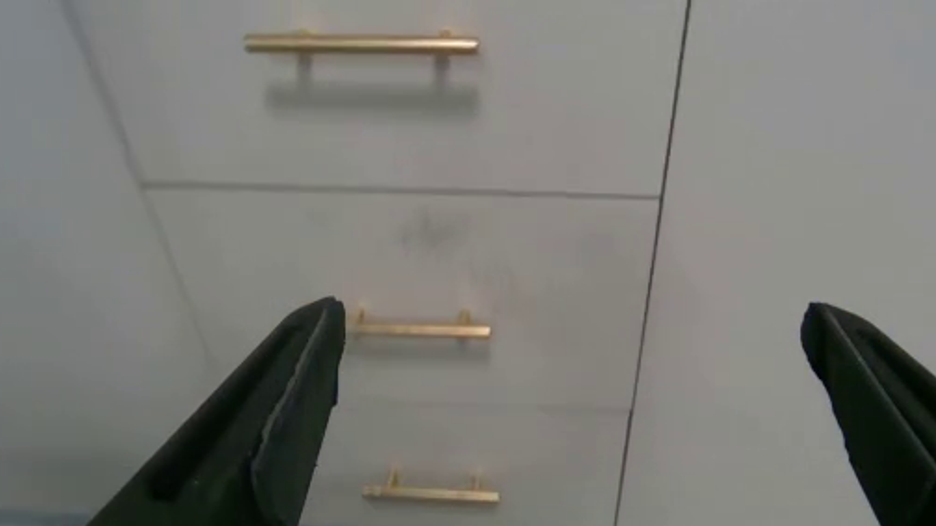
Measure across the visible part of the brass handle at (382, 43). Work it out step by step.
Real size ≈ 14.8 cm
Endpoints: (244, 43), (478, 43)
Size in pixels = 478 − 244 = 234 px
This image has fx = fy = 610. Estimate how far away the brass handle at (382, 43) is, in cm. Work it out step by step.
Distance from the camera = focal length × real size / size in pixels = 610 × 14.8 / 234 = 38.6 cm
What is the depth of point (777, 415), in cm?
62.7
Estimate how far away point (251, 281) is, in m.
0.52
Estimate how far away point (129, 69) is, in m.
0.41
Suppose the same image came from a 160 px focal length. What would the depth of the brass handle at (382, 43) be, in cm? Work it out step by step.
Distance from the camera = focal length × real size / size in pixels = 160 × 14.8 / 234 = 10.1 cm
